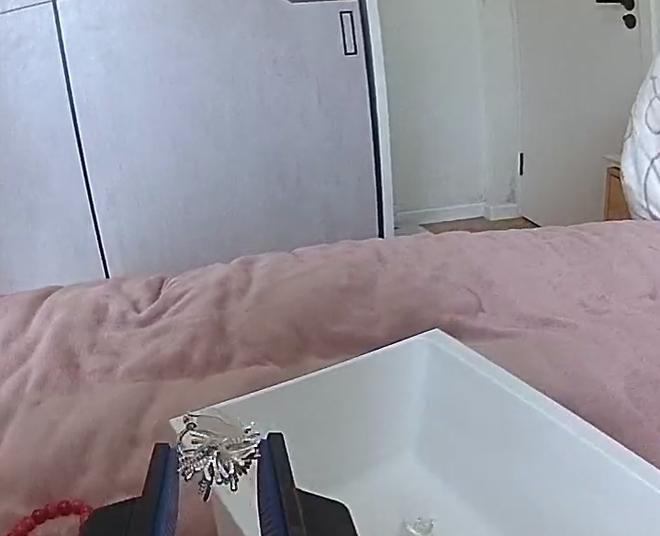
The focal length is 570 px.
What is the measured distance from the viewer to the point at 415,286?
1.921 feet

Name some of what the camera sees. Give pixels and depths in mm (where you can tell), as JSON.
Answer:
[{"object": "silver brooch", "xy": [218, 460], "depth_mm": 117}, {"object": "red bracelet", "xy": [38, 529]}, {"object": "white bin", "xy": [634, 491], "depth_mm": 232}]

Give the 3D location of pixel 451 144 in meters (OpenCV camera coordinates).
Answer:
(0.572, -0.568, 2.534)

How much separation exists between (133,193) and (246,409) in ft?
4.89

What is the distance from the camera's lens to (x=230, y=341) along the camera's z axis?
1.658 feet

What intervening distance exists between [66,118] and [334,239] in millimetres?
941

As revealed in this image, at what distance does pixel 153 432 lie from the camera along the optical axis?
0.40m

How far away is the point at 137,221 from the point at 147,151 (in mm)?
224

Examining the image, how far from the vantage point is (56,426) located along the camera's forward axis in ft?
1.32

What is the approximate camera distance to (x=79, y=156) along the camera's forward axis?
5.156 feet

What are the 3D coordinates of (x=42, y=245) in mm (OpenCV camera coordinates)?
(-910, -84, 1633)

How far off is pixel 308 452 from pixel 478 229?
2327 mm

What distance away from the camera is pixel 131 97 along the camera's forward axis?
1552 millimetres

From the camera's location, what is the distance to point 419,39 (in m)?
2.31

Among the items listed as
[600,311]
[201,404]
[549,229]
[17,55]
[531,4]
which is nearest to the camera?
[201,404]

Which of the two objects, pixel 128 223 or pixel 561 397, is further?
pixel 128 223

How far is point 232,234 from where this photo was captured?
177.5 centimetres

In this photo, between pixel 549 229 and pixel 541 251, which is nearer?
pixel 541 251
